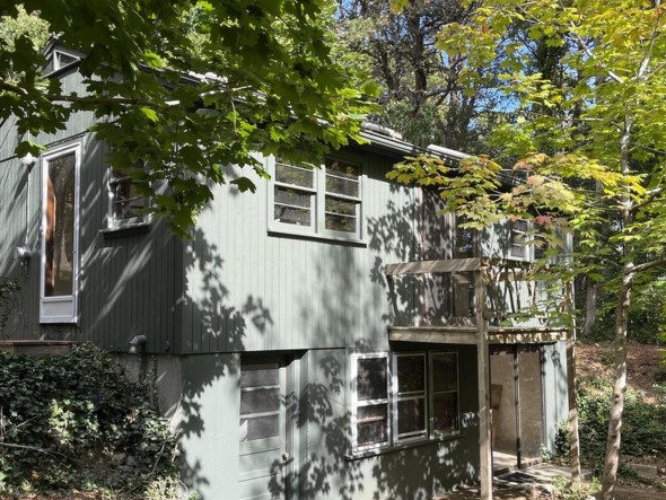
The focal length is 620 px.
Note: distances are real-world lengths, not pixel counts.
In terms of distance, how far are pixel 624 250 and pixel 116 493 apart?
305 inches

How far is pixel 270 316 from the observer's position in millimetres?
8507

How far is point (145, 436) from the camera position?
23.8ft

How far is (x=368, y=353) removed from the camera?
9936mm

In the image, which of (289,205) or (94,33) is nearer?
(94,33)

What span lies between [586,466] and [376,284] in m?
6.85

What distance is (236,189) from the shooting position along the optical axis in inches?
324

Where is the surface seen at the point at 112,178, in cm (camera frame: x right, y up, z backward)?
(-307, 98, -864)

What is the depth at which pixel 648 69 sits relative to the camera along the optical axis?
28.5ft

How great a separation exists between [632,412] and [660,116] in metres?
9.08

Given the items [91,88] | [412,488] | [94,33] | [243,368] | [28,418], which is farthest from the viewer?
[412,488]

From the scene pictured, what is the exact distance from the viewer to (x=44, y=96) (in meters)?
4.18

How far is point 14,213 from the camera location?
34.3 feet

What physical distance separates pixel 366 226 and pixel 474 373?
421cm

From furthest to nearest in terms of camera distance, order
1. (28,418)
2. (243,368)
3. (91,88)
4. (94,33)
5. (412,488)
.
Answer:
(412,488) → (243,368) → (28,418) → (91,88) → (94,33)

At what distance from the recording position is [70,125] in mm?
9384

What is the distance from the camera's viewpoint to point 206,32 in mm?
4486

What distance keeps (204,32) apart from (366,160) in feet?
19.3

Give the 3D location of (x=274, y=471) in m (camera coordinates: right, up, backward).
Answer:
(-0.81, -3.08, -8.54)

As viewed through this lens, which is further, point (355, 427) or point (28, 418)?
point (355, 427)

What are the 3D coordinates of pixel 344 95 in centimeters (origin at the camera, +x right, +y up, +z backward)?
(9, 121, -491)

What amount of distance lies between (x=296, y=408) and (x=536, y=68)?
14903mm

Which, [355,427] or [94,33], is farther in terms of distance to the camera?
[355,427]
